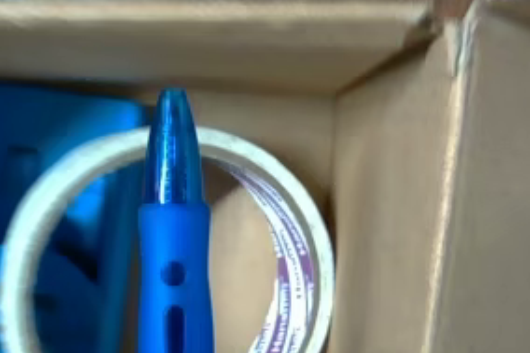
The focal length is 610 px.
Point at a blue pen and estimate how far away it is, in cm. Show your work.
Position in the image: (176, 338)
Endpoints: (139, 328), (211, 328)
Size in pixels = 211 − 139 = 72 px
True size ≈ 1.1 cm
Depth = focal length × true size / size in pixels = 610 × 1.1 / 72 = 9.3 cm
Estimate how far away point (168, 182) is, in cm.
8.8
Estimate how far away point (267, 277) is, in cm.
19.2
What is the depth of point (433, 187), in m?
0.095
